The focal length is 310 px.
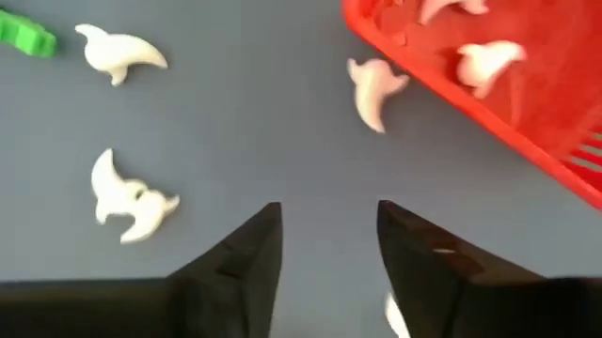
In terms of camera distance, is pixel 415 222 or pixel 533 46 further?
pixel 533 46

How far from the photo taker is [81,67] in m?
0.142

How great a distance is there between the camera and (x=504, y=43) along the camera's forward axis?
13.5cm

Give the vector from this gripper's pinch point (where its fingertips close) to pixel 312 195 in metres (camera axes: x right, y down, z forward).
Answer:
(-0.004, -0.005, 0.055)

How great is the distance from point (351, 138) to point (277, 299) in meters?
0.105

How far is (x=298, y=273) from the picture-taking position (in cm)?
17.8

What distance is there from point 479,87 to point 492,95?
0.045ft

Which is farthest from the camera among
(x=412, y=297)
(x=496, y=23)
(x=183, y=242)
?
(x=183, y=242)

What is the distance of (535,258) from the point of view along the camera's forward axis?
0.591ft

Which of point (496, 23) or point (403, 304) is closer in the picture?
point (403, 304)

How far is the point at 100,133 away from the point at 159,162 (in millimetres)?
31

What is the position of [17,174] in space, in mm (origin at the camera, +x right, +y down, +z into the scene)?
(-145, 2, 156)

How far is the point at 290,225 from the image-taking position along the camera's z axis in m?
0.169

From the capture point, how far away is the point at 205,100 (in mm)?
148

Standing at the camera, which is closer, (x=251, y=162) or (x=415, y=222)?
(x=415, y=222)

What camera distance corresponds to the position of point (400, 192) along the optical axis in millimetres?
165

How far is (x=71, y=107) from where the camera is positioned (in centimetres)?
14.7

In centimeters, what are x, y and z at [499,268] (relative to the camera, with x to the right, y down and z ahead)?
(4.0, 2.0, 6.1)

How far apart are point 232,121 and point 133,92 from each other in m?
0.049

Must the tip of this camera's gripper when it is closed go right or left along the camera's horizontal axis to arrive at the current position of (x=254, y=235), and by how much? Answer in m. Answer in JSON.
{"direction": "left", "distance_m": 0.022}

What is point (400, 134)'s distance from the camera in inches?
6.14

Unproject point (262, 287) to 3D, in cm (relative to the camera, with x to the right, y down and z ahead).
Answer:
(-0.9, 2.9, 7.6)

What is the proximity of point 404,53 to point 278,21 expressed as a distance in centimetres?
7.1

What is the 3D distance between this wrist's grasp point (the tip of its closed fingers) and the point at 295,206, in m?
0.058

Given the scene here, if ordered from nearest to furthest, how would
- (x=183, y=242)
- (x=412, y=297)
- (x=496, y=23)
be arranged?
(x=412, y=297)
(x=496, y=23)
(x=183, y=242)

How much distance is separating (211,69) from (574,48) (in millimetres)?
171

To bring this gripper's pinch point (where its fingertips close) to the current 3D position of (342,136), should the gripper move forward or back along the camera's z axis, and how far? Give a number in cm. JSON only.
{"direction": "forward", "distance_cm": 4.6}
